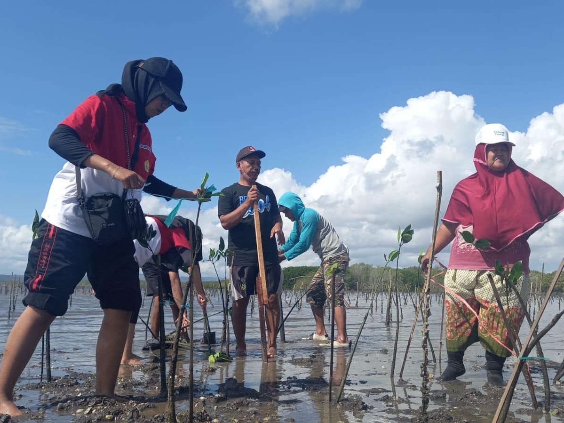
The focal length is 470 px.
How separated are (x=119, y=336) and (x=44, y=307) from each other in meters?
0.50

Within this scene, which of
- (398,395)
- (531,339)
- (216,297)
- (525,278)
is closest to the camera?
(531,339)

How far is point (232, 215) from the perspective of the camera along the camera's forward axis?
4.52m

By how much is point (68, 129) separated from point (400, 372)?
2.88 m

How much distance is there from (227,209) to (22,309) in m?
11.0

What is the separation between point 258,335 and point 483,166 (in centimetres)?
448

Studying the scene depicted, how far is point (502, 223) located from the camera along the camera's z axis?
3.51m

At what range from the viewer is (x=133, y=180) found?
7.72 ft

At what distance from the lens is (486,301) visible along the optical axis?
3531 mm

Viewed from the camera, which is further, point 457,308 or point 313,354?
point 313,354

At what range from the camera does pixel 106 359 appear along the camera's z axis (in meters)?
2.69

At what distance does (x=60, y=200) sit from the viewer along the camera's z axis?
258 cm

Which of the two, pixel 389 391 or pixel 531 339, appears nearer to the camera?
pixel 531 339

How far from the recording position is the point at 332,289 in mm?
4196

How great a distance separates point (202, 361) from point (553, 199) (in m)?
3.43

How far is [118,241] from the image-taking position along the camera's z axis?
9.06 ft

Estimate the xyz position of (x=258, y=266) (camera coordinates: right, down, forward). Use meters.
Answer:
(-0.25, 0.56, 4.77)

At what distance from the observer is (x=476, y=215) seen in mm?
3618

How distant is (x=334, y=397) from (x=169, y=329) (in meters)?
4.89

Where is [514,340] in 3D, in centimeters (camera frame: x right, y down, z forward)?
(111, 61, 220)

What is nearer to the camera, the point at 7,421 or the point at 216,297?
the point at 7,421

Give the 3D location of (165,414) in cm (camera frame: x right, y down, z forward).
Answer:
(-62, 108, 245)

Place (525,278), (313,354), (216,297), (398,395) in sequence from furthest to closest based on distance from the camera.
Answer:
(216,297)
(313,354)
(525,278)
(398,395)
